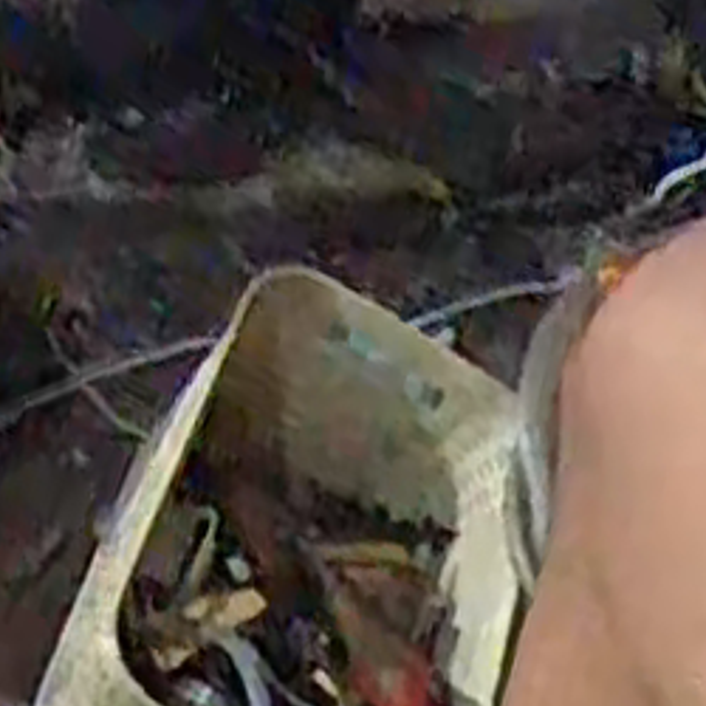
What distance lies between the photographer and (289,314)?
1015 millimetres

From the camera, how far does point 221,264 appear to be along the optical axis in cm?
130.7

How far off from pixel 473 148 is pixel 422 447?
0.913ft

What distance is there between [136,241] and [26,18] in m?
0.172

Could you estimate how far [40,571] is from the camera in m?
1.053

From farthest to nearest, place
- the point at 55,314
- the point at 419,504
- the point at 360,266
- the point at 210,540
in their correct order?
the point at 360,266
the point at 55,314
the point at 419,504
the point at 210,540

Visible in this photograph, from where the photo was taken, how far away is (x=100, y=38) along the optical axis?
4.138 feet

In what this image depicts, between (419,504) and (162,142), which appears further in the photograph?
(162,142)

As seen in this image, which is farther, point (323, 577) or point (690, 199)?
point (690, 199)

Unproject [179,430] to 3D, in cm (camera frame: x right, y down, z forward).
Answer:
(-8.7, 3.9, 91.5)

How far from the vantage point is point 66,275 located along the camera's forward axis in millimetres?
1209

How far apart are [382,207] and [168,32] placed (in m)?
0.188

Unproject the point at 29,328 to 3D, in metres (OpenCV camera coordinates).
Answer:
(-0.204, -0.015, 1.152)

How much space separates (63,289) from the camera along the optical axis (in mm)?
1198

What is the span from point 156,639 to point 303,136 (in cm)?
49.1

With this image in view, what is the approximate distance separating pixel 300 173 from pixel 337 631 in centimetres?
46.9

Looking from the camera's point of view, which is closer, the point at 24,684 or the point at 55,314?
the point at 24,684

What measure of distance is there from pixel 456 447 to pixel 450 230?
0.959ft

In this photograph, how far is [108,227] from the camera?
1297 millimetres

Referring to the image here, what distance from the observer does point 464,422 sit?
102.2 cm

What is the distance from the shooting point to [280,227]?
1.302 meters

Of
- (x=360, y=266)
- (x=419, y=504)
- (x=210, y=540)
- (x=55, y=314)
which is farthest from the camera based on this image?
(x=360, y=266)

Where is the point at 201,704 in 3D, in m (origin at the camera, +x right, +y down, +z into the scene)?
(-0.073, 0.169, 0.868)
